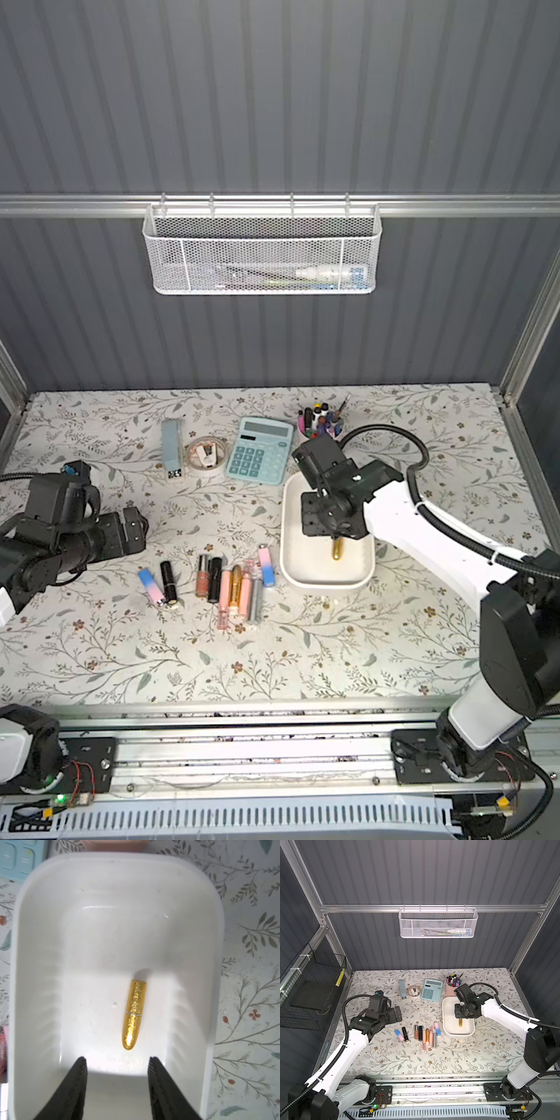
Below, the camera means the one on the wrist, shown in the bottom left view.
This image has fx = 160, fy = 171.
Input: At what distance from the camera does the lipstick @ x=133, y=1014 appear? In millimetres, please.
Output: about 176 millimetres
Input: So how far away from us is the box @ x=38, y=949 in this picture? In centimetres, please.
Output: about 14 centimetres
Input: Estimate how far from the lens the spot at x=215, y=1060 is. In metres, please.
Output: about 0.21 metres
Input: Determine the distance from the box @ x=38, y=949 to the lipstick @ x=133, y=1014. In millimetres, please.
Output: about 115 millimetres
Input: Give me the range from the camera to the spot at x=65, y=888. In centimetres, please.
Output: about 14 centimetres
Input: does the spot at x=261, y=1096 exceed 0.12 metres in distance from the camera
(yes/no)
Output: yes
